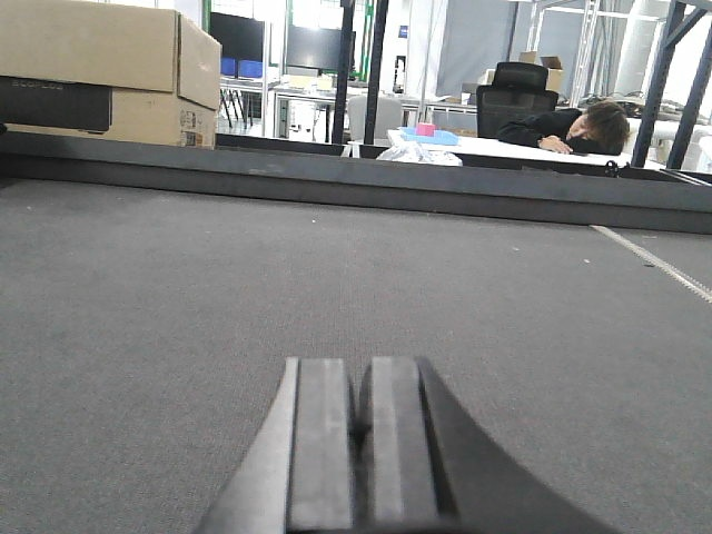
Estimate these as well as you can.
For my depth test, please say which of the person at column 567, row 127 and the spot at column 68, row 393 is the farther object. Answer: person at column 567, row 127
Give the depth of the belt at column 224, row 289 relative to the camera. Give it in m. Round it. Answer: 0.57
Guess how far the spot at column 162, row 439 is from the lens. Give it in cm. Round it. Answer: 34
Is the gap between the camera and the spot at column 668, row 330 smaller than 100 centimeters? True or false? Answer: True
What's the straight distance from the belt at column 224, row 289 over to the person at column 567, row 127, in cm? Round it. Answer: 215
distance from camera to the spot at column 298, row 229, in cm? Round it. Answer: 79
